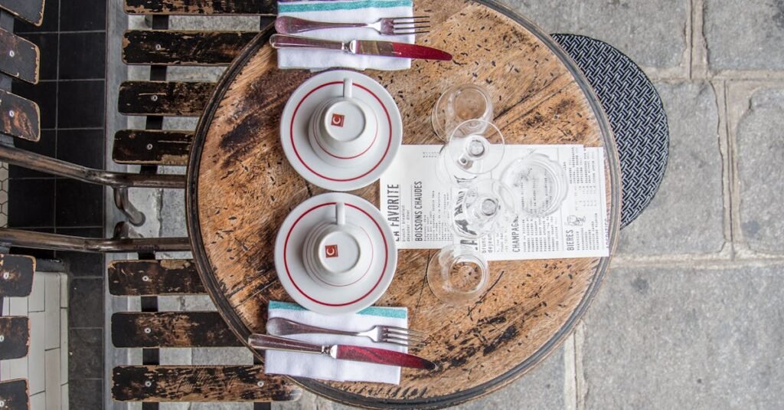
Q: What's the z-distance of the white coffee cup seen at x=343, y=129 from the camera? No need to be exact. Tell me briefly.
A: It's about 0.97m away.
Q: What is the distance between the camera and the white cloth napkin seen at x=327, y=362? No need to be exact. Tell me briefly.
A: I'd say 1.03m.
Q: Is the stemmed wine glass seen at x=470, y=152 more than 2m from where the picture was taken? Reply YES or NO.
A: NO
